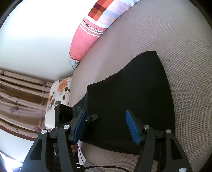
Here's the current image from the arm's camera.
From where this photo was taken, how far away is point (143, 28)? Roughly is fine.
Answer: 17 cm.
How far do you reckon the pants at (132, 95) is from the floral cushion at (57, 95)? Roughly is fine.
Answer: 83 cm.
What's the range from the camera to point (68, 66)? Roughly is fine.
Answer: 82 cm.
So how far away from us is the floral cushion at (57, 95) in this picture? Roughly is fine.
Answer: 77 cm.
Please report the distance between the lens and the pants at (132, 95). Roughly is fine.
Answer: 17 cm.
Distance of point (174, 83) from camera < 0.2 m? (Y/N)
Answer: Y.
